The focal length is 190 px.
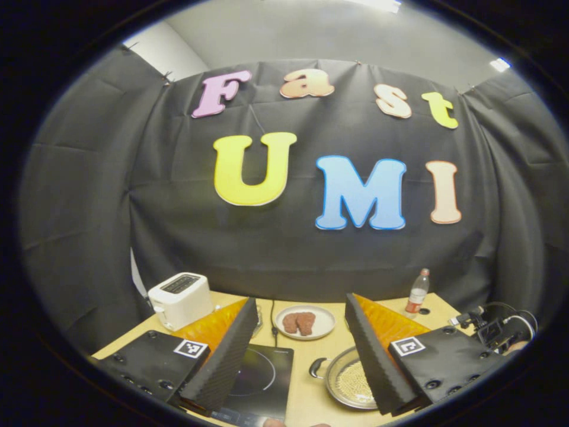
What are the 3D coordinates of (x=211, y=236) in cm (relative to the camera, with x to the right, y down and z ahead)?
(-31.9, 11.1, 77.5)

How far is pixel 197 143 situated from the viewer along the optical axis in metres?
0.80

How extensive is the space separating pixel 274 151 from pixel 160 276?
91.7 cm

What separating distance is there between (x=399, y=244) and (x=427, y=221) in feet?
0.59

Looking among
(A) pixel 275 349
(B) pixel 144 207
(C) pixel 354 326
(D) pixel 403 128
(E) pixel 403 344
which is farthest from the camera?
(B) pixel 144 207

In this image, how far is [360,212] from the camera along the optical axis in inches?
27.68

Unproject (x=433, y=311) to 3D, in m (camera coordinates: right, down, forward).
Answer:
(0.599, 0.457, 0.488)

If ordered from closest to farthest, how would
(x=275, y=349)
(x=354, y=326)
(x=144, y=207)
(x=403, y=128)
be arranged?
(x=354, y=326)
(x=275, y=349)
(x=403, y=128)
(x=144, y=207)

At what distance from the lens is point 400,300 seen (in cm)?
65.2

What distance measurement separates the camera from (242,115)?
2.638 feet

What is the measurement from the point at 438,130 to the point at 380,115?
351 millimetres

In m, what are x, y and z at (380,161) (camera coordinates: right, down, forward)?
(0.400, -0.254, 0.699)

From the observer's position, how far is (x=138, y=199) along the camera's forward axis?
31.01 inches

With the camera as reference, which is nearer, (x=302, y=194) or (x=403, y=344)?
(x=403, y=344)

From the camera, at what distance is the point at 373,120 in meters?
0.71

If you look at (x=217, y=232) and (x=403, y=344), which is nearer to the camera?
(x=403, y=344)

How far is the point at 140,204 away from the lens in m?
0.79

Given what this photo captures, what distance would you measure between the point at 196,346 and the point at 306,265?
2.311ft

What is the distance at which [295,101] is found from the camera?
30.64 inches

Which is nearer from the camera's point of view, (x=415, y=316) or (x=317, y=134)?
(x=415, y=316)

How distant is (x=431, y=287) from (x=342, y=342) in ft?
1.89

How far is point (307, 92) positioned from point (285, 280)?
40.61 inches

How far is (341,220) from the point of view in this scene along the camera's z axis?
0.72 meters
